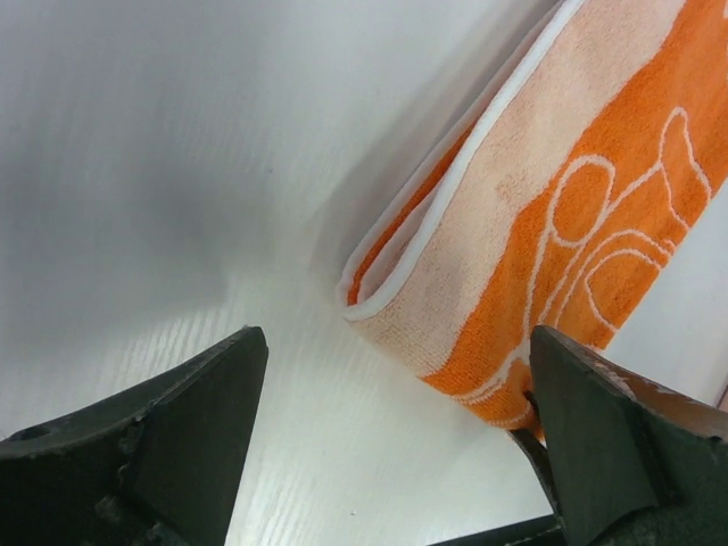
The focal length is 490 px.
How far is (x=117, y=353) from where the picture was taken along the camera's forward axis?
15.3 cm

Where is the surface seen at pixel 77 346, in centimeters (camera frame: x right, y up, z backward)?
(-8.1, -2.1, -14.6)

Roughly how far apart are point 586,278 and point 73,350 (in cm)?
23.1

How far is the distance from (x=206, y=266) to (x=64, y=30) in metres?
0.070

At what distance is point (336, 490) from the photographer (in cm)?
22.7

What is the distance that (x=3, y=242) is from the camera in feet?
0.422

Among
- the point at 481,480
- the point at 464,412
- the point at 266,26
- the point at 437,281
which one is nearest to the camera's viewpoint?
the point at 266,26

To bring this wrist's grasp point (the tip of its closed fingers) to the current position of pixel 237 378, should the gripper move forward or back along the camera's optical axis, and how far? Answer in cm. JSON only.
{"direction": "back", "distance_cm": 2.5}

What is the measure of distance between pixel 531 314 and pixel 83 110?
19.9cm

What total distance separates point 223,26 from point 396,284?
99mm

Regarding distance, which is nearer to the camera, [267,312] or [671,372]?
[267,312]

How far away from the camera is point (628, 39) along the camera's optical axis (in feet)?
0.708

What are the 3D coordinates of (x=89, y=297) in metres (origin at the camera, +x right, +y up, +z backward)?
(-0.077, -0.007, -0.143)

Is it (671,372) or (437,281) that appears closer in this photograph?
(437,281)

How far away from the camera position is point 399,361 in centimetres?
21.6

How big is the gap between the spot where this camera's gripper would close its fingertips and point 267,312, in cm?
5.1

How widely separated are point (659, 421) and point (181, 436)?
83mm

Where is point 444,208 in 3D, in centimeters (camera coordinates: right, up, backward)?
(3.1, 2.4, -18.4)

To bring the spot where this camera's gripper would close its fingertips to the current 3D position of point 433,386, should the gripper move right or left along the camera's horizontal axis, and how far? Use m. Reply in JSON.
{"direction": "right", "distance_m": 0.022}

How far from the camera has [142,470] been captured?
8.1 cm

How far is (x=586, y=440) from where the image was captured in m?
0.100

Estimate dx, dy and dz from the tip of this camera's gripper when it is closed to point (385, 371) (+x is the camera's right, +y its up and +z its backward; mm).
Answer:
(0, -25, -69)

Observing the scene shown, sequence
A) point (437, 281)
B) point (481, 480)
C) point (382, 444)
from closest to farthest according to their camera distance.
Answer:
1. point (437, 281)
2. point (382, 444)
3. point (481, 480)

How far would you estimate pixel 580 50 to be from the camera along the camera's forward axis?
0.666 feet

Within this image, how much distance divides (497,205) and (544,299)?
6.7cm

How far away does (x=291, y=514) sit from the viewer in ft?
0.708

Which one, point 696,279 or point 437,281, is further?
point 696,279
